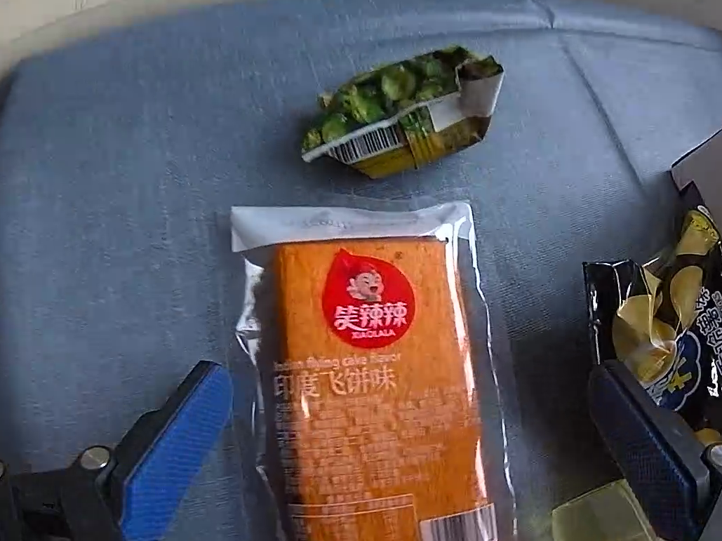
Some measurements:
the green pea packet at 411,112 size along longest axis: 6.3 centimetres
Euclidean distance the orange flat-cake packet at 391,509 to the black chip bag at 684,325: 11.4 centimetres
the green pea packet at 411,112 breadth: 3.5 centimetres
closest between the black chip bag and the orange flat-cake packet at 391,509: The orange flat-cake packet
